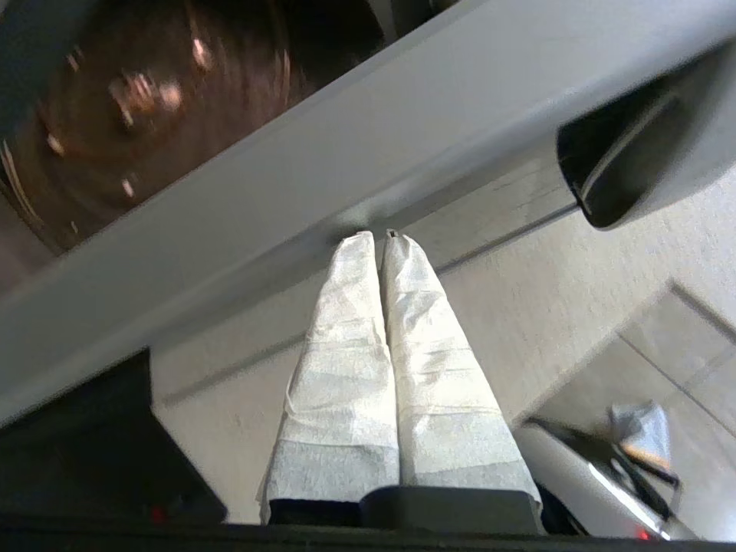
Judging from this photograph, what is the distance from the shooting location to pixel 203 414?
42.6 cm

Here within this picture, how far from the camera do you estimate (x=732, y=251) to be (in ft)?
1.13

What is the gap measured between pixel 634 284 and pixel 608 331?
0.04 m

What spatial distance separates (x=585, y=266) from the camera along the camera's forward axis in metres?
0.36

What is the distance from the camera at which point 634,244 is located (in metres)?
0.36

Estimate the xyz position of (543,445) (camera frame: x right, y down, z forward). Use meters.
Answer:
(0.127, 0.124, 0.369)

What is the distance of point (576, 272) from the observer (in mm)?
366

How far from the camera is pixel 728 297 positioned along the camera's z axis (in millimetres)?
345

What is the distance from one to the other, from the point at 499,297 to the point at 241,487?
0.27 metres

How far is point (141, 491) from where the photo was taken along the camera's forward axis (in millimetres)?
449

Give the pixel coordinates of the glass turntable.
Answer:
(142, 100)

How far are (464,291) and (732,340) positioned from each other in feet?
0.58

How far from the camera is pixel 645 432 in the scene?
1.189ft

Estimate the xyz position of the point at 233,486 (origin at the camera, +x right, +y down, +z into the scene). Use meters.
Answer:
(-0.118, 0.183, 0.420)

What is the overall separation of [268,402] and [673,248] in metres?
0.33
